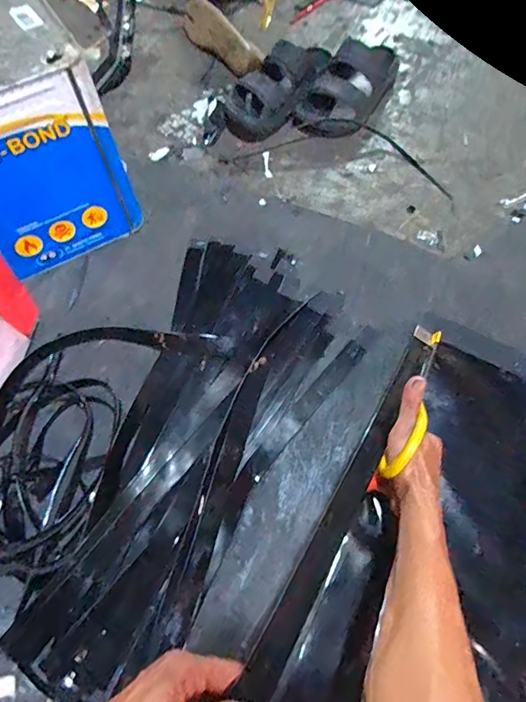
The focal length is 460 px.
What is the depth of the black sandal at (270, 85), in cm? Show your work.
Edges: (309, 47), (243, 141)
Physical size ≈ 21.0 cm
Apparent size = √((309 − 243)² + (141 − 47)²) = 115 px
Depth = focal length × physical size ÷ apparent size = 460 × 21.0 ÷ 115 = 84.0 cm
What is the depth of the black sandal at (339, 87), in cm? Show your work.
Edges: (382, 46), (315, 137)
Physical size ≈ 20.8 cm
Apparent size = √((382 − 315)² + (137 − 46)²) = 113 px
Depth = focal length × physical size ÷ apparent size = 460 × 20.8 ÷ 113 = 84.7 cm
